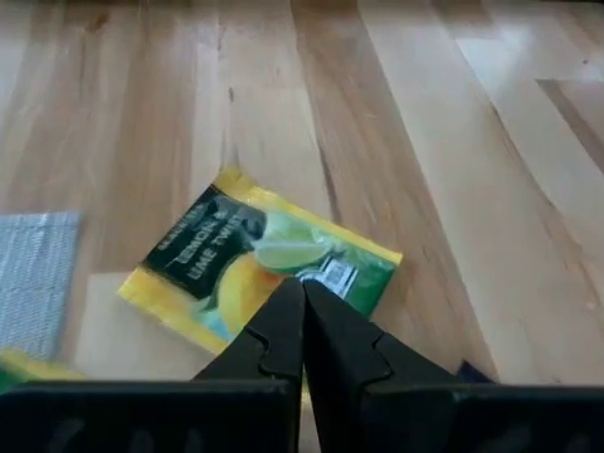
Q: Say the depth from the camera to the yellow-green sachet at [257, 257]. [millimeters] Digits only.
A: 145
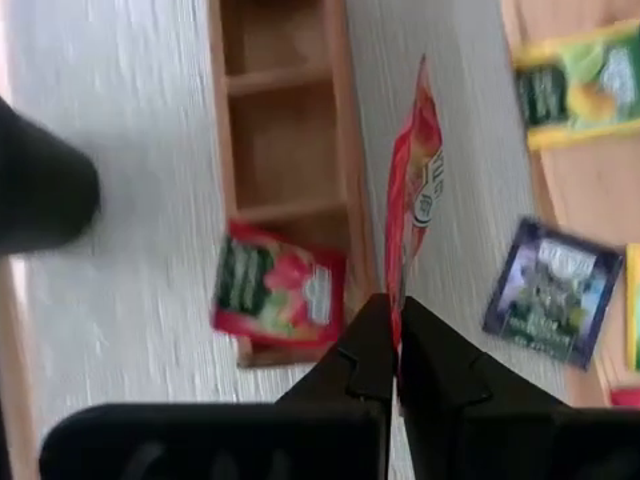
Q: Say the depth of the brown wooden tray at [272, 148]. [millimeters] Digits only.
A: 287
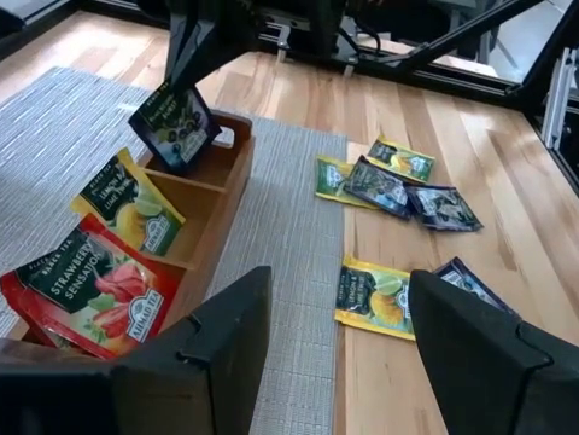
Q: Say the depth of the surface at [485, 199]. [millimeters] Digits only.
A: 447
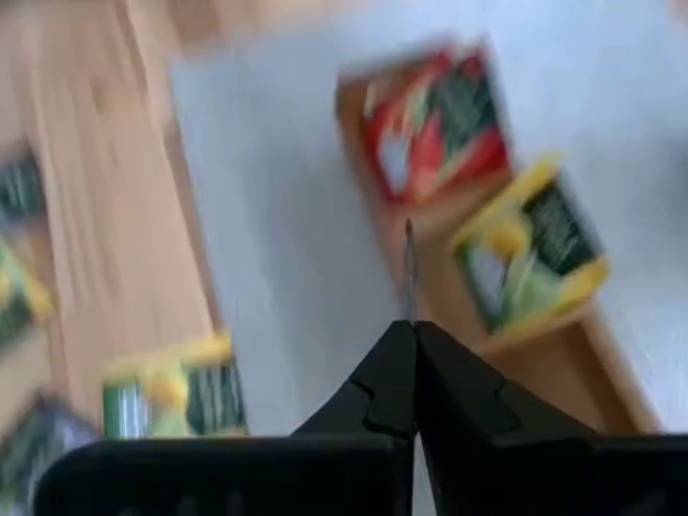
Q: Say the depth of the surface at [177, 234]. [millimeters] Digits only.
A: 304
